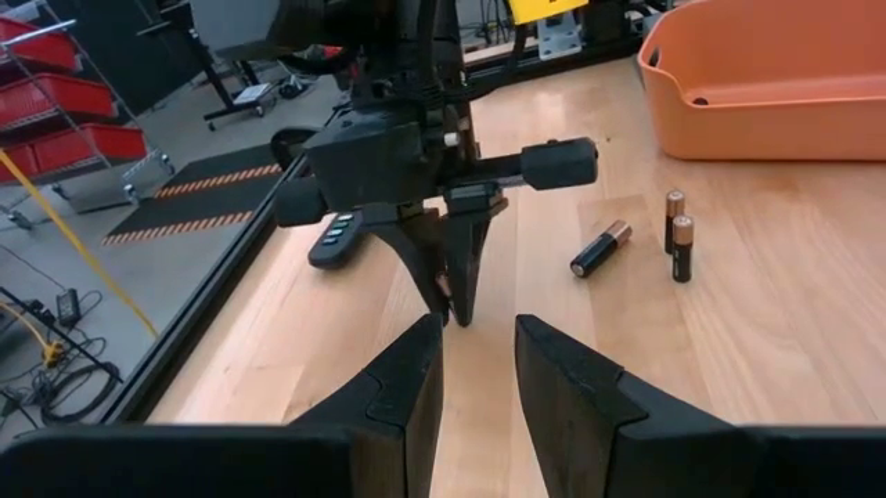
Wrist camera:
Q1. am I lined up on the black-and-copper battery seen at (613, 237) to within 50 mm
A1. nope

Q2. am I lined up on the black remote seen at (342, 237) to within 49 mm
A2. nope

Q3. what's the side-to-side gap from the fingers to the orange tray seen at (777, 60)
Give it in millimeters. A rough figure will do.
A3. 261 mm to the right

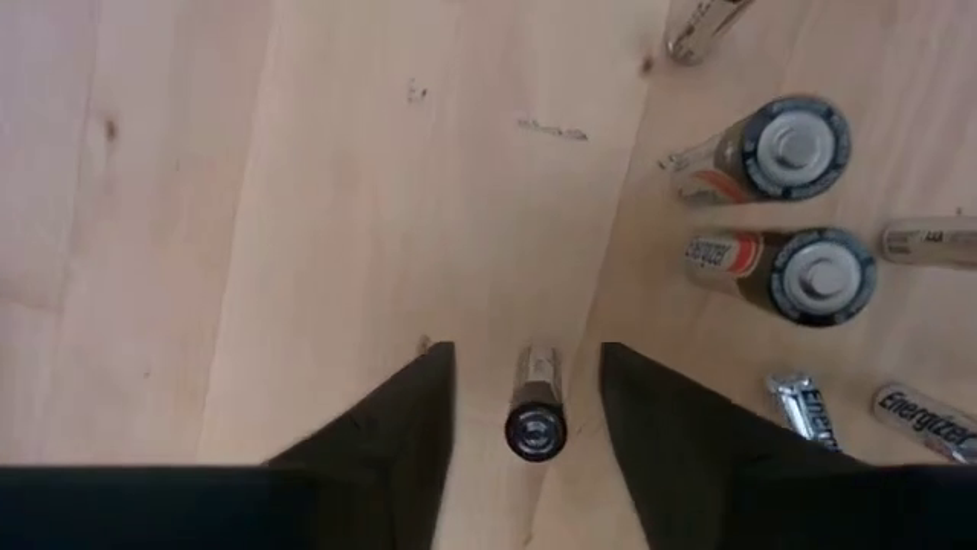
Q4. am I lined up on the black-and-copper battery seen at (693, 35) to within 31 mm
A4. nope

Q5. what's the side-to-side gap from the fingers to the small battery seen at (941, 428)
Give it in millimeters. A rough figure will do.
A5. 79 mm to the right

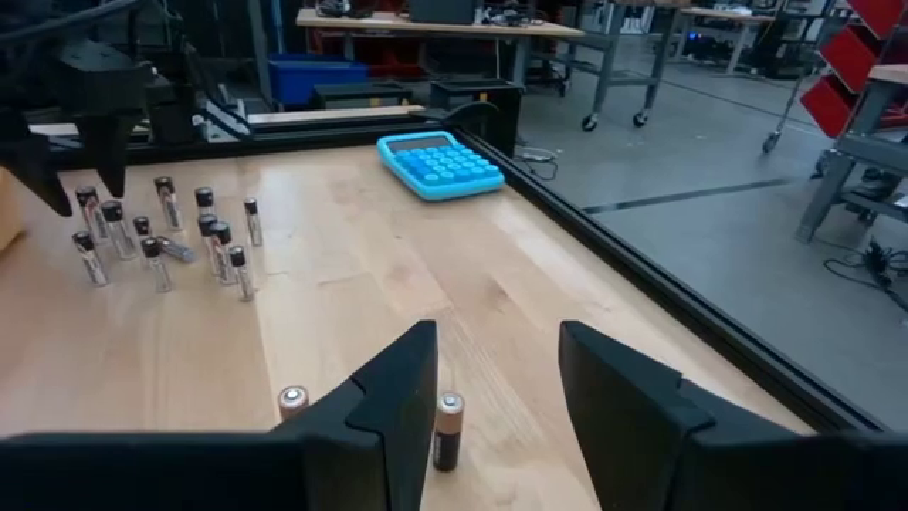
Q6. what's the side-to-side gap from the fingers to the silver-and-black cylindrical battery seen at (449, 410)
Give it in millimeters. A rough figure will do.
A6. 14 mm to the left

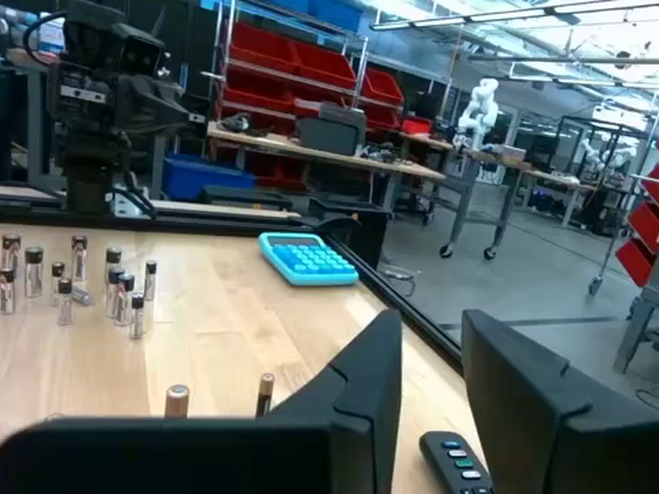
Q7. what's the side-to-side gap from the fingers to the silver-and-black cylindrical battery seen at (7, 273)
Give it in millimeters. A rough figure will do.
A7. 346 mm to the left

